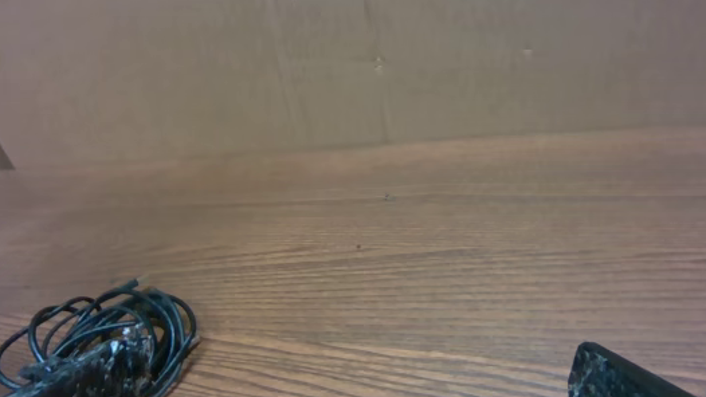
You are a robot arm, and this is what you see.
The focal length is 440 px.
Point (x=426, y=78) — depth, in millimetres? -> 588 mm
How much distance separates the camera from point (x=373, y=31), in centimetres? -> 57.8 cm
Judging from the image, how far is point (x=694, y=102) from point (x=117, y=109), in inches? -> 33.9 in
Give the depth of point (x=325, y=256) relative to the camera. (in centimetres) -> 43.1 cm
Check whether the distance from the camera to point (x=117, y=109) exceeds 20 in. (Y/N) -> Y
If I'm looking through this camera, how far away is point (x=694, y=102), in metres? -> 0.510 m
